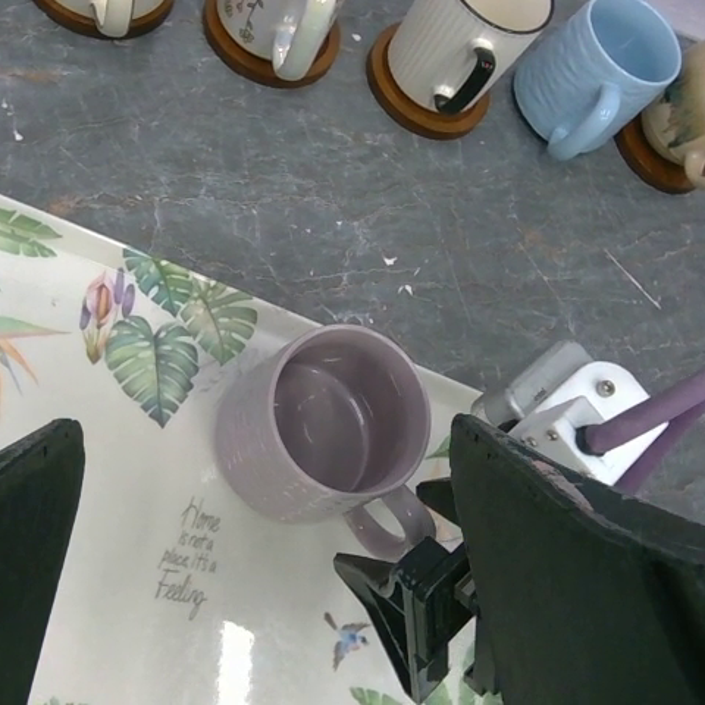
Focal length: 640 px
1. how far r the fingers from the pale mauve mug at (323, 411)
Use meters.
0.243 meters.
